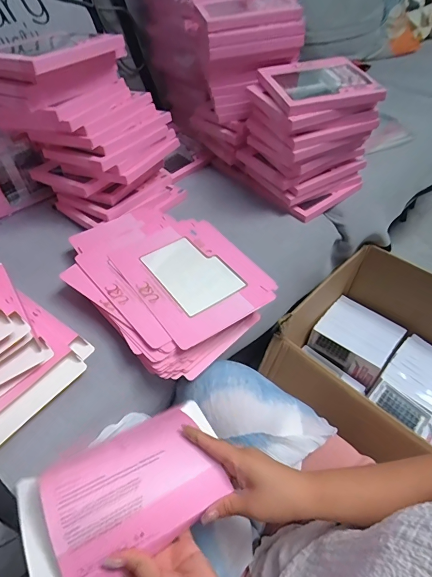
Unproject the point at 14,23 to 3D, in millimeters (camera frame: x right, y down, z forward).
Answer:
(-405, -533, 760)

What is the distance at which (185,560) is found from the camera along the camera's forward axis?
376 mm

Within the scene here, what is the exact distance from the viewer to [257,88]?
2.378 feet

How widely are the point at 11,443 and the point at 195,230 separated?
16.62 inches

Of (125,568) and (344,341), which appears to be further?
(344,341)

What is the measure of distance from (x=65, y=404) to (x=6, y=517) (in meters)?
0.140

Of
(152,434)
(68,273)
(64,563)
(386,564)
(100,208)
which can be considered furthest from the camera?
(100,208)

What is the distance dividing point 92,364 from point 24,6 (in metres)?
0.752

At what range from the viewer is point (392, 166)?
1.041 metres

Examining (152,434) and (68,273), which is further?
(68,273)

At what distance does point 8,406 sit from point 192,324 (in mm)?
258

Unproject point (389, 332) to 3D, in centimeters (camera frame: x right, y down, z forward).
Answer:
(42.1, 10.8, 91.7)

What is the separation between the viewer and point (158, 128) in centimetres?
75.5

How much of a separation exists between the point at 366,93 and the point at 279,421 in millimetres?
545

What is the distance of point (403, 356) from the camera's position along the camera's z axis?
87.1 centimetres

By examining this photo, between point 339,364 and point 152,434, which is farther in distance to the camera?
point 339,364

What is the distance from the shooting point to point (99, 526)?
1.225ft

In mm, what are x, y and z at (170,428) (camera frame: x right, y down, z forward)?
(-55, 170, 458)

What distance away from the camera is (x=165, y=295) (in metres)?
0.572

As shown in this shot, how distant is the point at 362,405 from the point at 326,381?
2.59 inches

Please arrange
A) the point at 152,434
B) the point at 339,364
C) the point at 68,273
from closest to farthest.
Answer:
the point at 152,434
the point at 68,273
the point at 339,364

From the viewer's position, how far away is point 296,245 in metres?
0.798

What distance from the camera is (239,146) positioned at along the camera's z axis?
0.818 m
